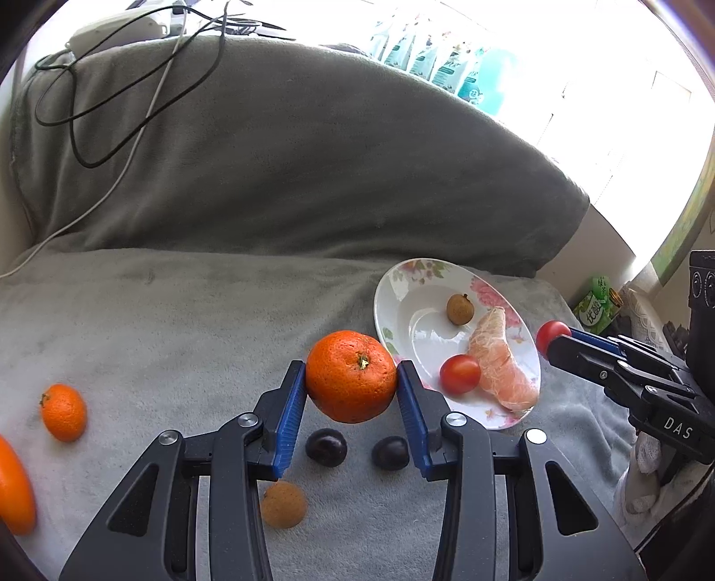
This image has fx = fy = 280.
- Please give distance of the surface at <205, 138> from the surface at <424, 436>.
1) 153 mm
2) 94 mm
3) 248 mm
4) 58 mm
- 3
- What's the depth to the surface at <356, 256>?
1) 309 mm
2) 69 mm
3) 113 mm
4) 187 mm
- 1
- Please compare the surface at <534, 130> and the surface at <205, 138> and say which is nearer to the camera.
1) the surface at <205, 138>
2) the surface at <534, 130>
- 1
